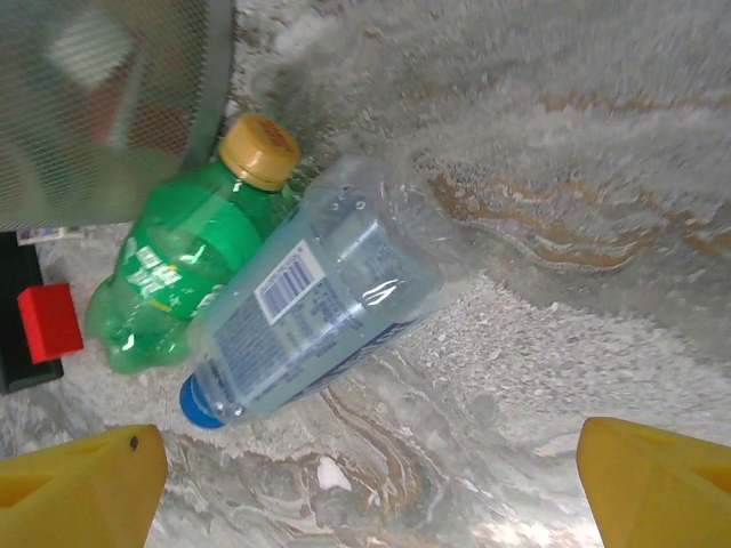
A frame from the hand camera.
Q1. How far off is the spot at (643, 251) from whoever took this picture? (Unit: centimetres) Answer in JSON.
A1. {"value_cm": 14.1}

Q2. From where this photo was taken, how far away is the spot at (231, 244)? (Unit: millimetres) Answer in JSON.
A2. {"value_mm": 195}

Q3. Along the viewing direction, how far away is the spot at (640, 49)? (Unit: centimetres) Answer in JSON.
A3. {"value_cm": 13.6}

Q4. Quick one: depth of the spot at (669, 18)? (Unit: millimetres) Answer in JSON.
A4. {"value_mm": 131}

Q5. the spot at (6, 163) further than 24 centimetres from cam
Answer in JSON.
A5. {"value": false}

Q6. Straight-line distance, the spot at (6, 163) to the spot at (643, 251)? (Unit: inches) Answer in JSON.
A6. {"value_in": 9.6}

